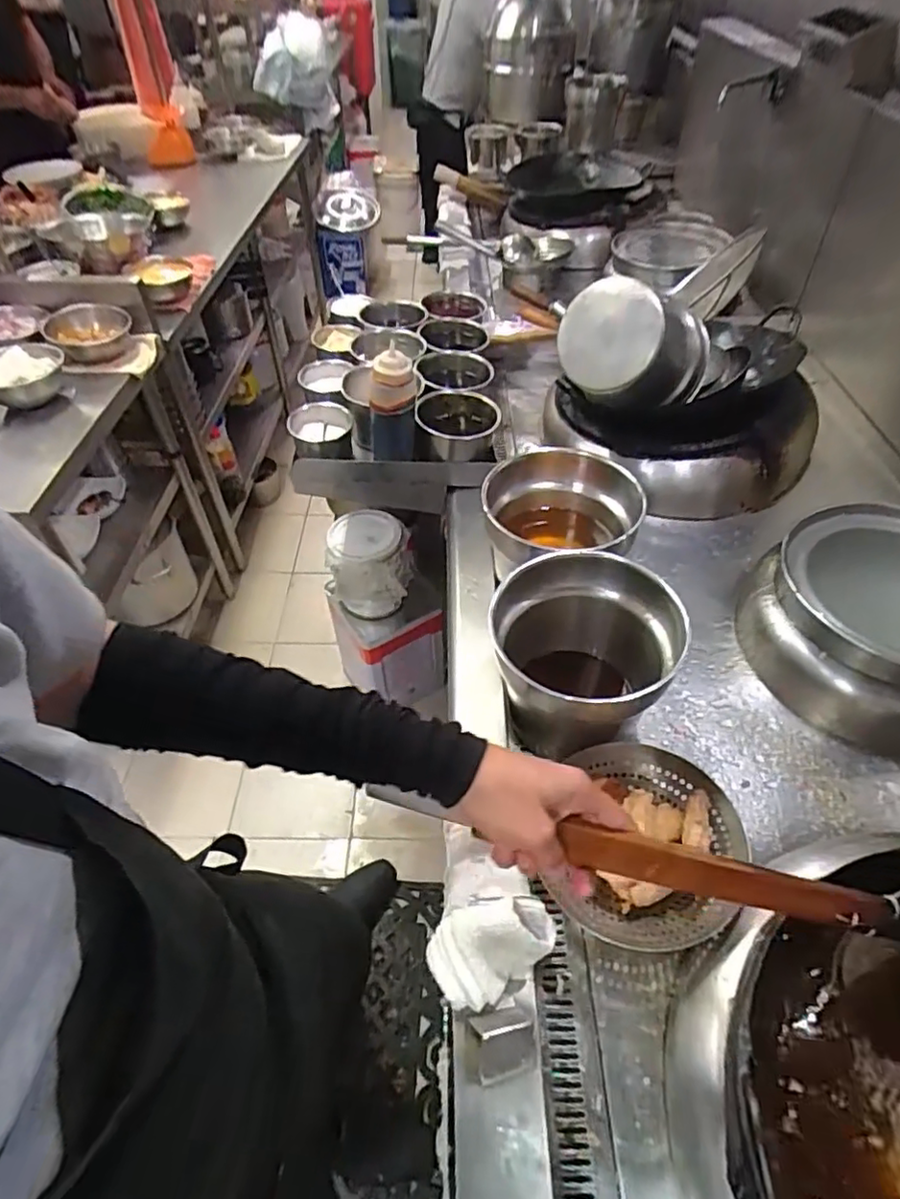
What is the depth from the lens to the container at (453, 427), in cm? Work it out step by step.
Edges: (415, 419), (501, 419)
Real size across the line of sight: about 16.2 cm
Size in the image = 501 - 415 = 86 px
Focal length: about 610 px
Depth = focal length * real size / size in the image = 610 * 16.2 / 86 = 114.9 cm
